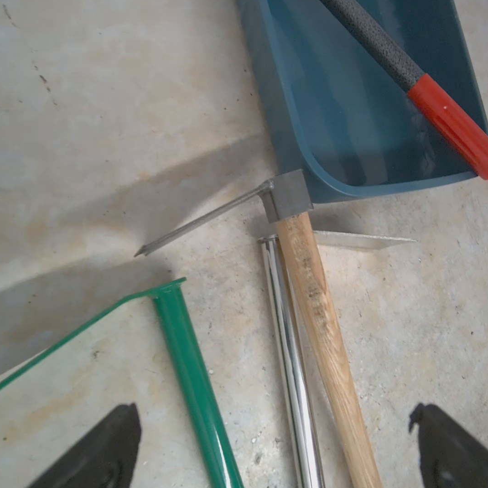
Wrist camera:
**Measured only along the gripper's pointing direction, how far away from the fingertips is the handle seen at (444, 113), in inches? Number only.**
9.3

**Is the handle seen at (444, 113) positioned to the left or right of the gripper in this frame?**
right

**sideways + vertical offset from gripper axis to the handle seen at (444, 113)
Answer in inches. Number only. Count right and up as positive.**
[6.4, 2.3]

